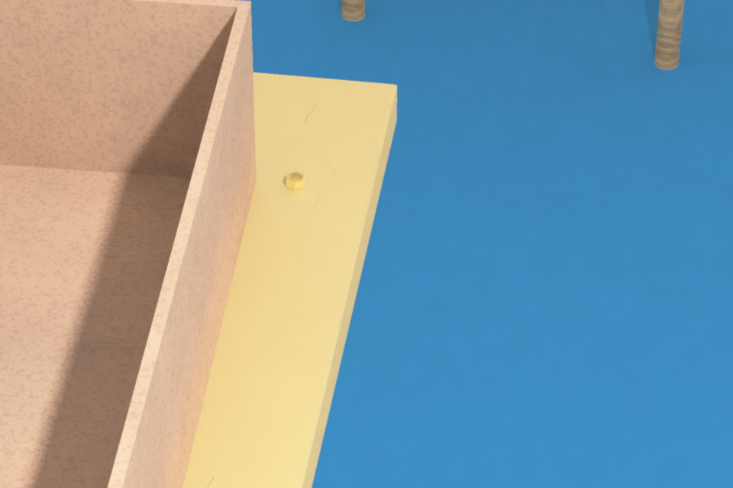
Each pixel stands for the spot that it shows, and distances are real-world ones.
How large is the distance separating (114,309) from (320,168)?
0.166 meters

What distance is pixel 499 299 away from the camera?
2750 millimetres

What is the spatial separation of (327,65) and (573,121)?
30.2 centimetres

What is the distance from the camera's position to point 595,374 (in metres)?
2.659

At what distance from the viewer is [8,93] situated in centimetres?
145.7

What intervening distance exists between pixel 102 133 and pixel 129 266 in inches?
3.56

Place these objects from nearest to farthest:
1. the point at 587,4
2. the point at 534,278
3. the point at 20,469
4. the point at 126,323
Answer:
1. the point at 20,469
2. the point at 126,323
3. the point at 534,278
4. the point at 587,4

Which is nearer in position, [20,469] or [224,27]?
[20,469]

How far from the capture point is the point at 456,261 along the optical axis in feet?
9.181

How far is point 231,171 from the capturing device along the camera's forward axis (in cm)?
138.2

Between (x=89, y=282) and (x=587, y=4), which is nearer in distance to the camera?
(x=89, y=282)

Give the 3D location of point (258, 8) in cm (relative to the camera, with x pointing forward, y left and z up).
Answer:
(317.6, 13.0, 28.4)

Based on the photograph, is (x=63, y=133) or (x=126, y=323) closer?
(x=126, y=323)

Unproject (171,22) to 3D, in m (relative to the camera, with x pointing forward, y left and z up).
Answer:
(1.415, 0.105, 0.119)

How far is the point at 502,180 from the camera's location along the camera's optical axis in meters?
2.910

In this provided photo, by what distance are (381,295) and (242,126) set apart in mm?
1352

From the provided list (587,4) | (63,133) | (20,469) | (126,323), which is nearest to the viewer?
(20,469)

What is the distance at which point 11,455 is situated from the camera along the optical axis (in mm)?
1303

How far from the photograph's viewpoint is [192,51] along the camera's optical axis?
4.677 feet

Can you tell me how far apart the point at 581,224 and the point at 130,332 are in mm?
1516

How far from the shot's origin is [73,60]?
56.62 inches

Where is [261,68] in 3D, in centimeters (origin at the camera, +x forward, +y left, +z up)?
(307.7, 12.2, 20.5)

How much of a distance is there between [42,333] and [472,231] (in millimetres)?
1492
